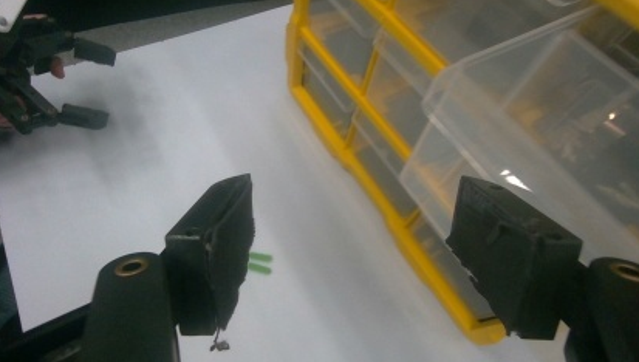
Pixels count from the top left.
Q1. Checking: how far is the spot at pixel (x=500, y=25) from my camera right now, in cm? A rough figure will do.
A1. That's 19 cm.

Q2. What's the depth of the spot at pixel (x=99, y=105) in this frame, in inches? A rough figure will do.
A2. Estimated at 18 in.

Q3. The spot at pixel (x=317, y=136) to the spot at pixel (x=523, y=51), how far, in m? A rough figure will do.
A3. ~0.33 m

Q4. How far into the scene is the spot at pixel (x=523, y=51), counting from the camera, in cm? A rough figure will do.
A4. Depth: 14 cm.

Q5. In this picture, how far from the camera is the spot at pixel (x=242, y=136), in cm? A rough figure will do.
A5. Maybe 45 cm.

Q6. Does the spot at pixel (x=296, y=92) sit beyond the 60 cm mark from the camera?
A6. No.

